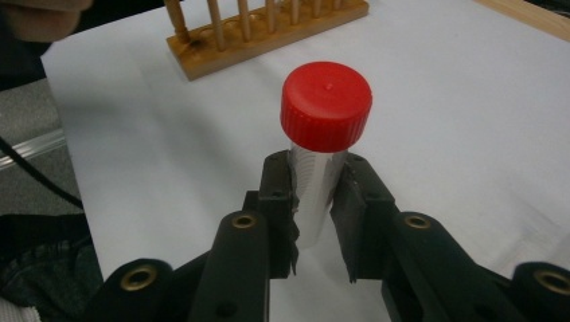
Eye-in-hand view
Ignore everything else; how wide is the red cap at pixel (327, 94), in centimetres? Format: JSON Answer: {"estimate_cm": 1.6}
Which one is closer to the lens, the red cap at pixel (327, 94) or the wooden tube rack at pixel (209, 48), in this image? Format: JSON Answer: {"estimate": "red cap"}
